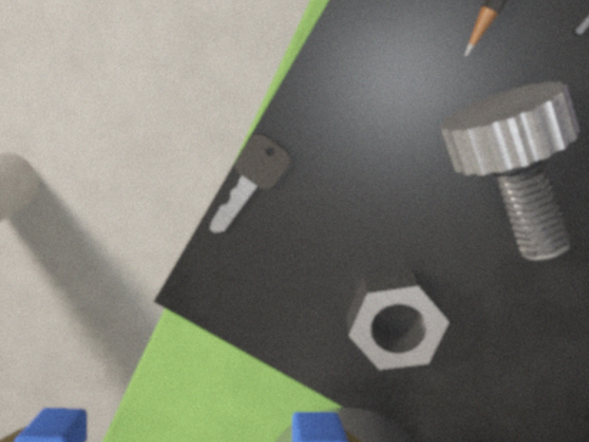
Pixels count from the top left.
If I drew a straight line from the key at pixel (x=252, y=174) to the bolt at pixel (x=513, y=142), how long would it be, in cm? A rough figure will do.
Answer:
11 centimeters
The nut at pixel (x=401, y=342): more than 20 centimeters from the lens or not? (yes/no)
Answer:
Yes
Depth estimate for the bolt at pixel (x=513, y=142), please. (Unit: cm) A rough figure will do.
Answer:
24 centimeters
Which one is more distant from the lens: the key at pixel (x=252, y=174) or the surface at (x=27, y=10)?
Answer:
The surface at (x=27, y=10)
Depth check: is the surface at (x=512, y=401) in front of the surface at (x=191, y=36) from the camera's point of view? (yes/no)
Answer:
Yes
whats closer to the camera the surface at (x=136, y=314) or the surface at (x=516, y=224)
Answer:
The surface at (x=516, y=224)
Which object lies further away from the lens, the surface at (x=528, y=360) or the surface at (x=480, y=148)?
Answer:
The surface at (x=528, y=360)
